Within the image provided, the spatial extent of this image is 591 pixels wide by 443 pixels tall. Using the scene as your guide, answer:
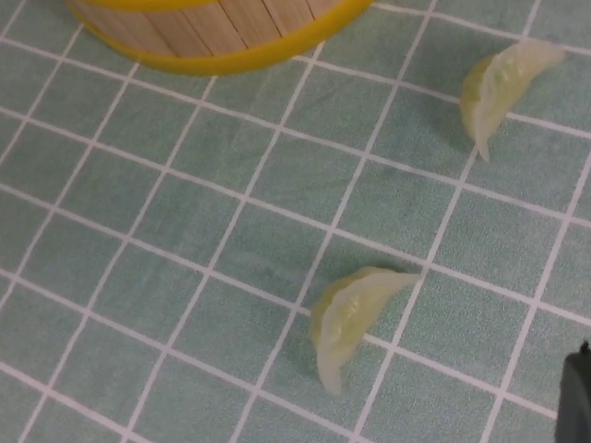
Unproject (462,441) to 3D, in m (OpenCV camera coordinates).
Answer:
(0.067, 0.089, 0.252)

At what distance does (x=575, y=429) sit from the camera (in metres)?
0.09

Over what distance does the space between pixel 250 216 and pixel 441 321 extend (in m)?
0.11

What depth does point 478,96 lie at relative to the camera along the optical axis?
0.910 feet

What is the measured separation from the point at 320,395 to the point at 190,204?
0.12 metres

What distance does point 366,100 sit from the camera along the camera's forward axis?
32.0 centimetres

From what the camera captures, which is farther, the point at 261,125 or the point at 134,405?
the point at 261,125

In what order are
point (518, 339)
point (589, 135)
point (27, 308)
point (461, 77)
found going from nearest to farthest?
point (518, 339), point (589, 135), point (461, 77), point (27, 308)

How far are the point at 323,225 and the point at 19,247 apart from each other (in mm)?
164

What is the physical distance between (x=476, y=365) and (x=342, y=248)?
80mm

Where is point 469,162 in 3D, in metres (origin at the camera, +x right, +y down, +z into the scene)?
(0.080, -0.028, 0.293)

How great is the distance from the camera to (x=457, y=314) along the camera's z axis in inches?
10.64

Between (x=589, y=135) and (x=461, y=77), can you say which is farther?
(x=461, y=77)

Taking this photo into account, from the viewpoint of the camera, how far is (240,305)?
0.992 feet

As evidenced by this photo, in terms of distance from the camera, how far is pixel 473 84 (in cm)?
28.0

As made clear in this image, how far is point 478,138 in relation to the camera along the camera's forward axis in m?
0.29

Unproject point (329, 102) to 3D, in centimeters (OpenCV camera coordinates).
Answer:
(1.7, -6.0, 32.6)

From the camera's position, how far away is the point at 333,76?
1.084 ft

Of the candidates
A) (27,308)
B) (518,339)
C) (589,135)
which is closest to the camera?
(518,339)

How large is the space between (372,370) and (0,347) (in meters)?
0.19

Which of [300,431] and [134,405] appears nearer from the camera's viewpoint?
[300,431]

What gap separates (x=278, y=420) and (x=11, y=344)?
5.73 inches

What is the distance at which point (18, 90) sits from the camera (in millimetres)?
388
